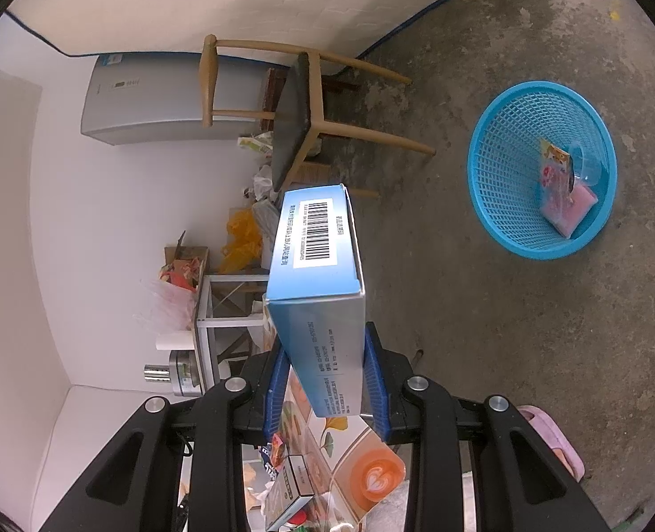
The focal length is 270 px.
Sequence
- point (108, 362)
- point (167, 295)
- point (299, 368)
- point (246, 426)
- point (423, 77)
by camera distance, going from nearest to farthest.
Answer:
point (246, 426), point (299, 368), point (423, 77), point (167, 295), point (108, 362)

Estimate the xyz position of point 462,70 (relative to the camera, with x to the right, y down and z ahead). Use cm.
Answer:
(39.0, -56.4, 56.7)

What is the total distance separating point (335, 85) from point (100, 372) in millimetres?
3383

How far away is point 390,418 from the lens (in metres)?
0.067

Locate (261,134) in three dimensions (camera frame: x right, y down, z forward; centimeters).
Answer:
(-40.8, -81.3, 152.4)

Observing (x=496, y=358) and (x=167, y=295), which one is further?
(x=167, y=295)

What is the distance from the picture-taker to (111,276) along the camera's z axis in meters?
1.900

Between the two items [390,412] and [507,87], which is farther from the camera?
[507,87]

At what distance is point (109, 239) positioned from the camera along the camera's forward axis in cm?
180.5

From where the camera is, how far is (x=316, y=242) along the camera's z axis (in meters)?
0.095

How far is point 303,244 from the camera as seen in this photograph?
95mm

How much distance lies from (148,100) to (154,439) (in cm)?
183.9

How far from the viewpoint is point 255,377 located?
83 millimetres

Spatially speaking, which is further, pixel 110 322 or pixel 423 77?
pixel 110 322

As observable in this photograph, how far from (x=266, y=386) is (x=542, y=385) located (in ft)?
2.041

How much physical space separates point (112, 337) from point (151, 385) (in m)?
0.685

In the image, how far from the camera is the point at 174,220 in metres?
1.997

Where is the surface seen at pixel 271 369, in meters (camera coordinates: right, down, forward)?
(-0.019, 0.035, 0.087)

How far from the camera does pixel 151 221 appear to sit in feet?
6.301

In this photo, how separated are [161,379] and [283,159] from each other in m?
1.284

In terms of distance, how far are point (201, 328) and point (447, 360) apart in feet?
3.060

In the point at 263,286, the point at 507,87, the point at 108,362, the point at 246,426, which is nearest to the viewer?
the point at 246,426

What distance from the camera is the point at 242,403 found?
0.071m
